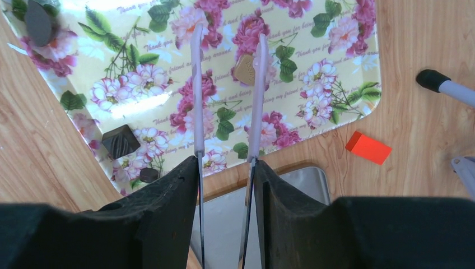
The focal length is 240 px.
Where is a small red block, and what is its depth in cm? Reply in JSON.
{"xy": [363, 145], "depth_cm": 27.8}
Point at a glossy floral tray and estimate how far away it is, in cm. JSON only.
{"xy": [112, 64], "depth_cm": 21.6}
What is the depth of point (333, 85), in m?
0.254
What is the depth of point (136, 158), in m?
0.253
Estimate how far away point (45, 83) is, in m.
0.217
